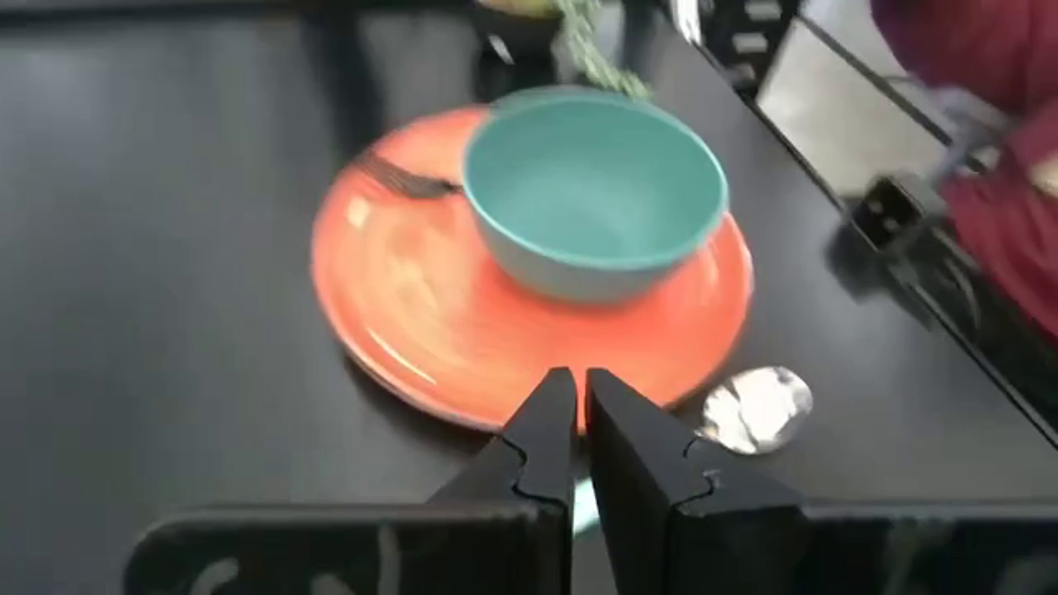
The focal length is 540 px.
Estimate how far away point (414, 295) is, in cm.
31.1
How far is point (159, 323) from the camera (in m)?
0.304
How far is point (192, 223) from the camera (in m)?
0.351
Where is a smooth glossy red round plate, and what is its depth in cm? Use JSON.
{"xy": [450, 333], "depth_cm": 29.4}
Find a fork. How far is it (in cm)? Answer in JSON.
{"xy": [420, 187], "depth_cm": 36.6}
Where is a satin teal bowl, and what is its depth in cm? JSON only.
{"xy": [597, 184], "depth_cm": 36.5}
